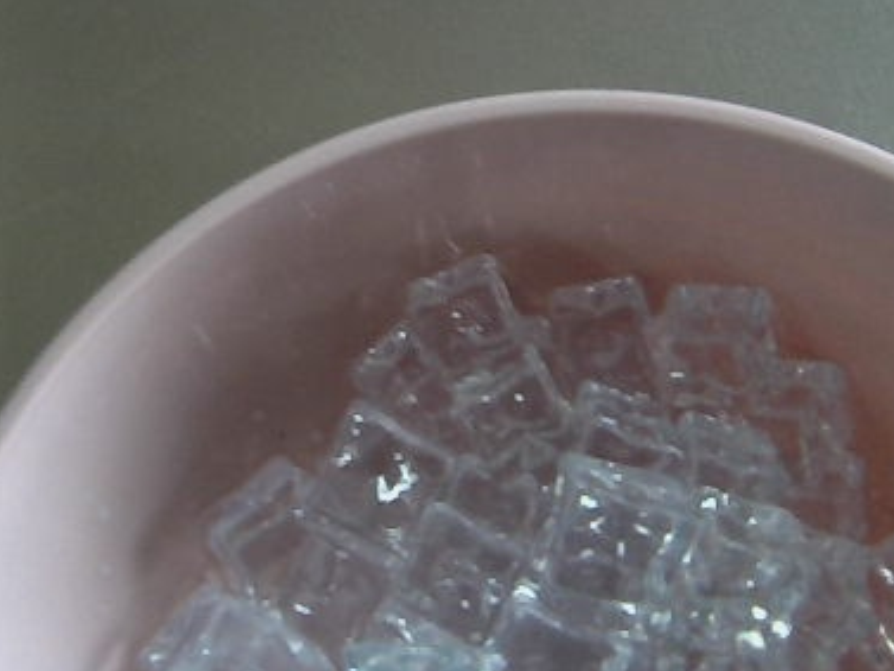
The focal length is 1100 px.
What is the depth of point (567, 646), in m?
0.198
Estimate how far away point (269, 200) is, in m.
0.163
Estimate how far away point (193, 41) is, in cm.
26.5
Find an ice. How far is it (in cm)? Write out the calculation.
Pixel: (596, 316)
Opposite edges: (596, 281), (603, 383)
Apparent size = √((603 - 596)² + (383 - 281)²) = 102 px
True size ≈ 2.0 cm
Depth = focal length × true size / apparent size = 1100 × 2.0 / 102 = 21.6 cm
